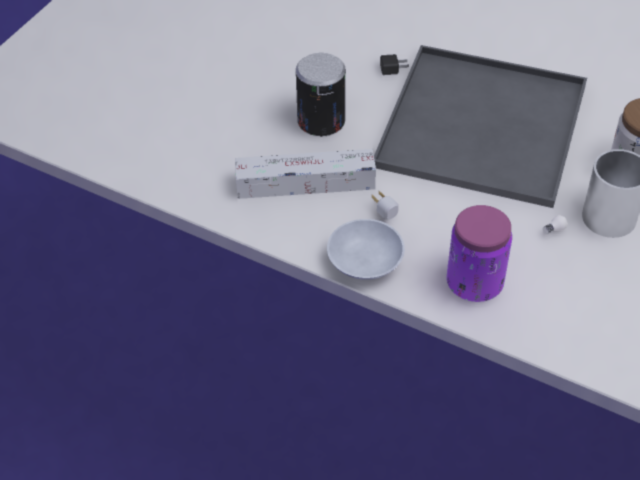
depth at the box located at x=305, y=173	1.59 m.
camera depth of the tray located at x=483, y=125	1.71 m.
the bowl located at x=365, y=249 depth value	1.55 m.
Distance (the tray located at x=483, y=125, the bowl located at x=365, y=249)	0.31 m.
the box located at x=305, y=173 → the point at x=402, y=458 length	0.91 m.
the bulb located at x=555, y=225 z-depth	1.56 m.
